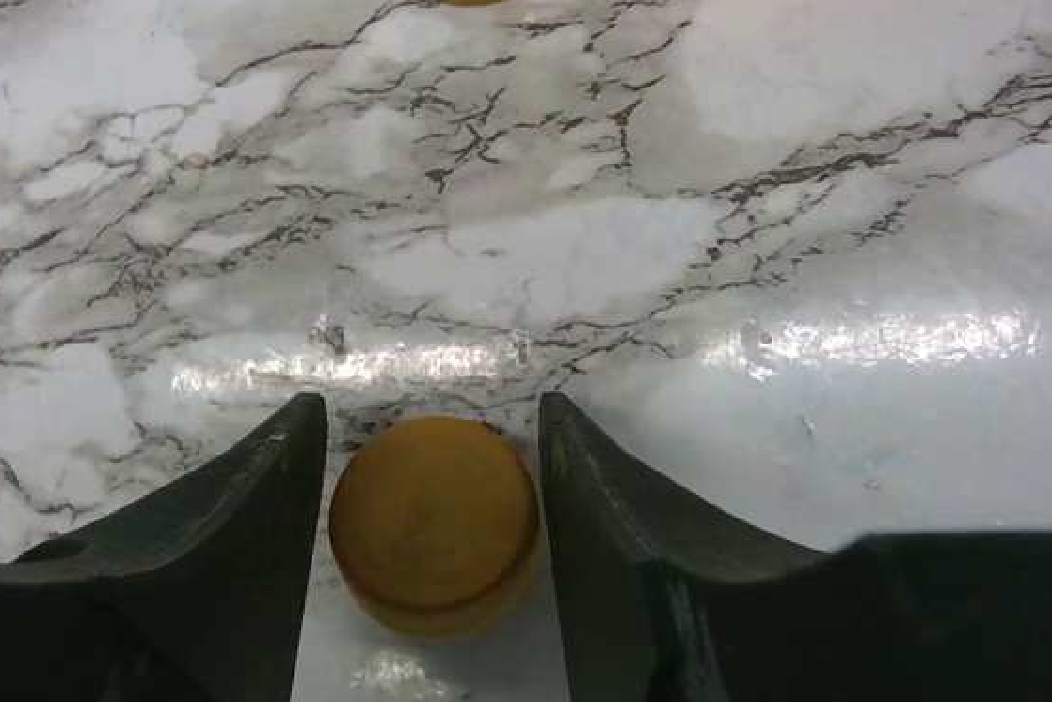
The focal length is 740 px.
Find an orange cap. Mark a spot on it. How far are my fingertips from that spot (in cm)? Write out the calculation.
Where the fingertips would meet: at (430, 416), depth ≈ 14.9 cm
Orange cap: at (433, 522), depth ≈ 13.4 cm
Forward = object depth - fingertip depth = 13.4 - 14.9 = -1.5 cm
Right of the fingertips ≈ 0.1 cm
Down from the fingertips ≈ 1.7 cm
Distance = √(forward² + right² + down²) = √((-1.5)² + 0.1² + 1.7²) = 2.3 cm
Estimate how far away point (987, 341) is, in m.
0.137
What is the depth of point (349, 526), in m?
0.135
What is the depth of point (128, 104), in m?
0.186
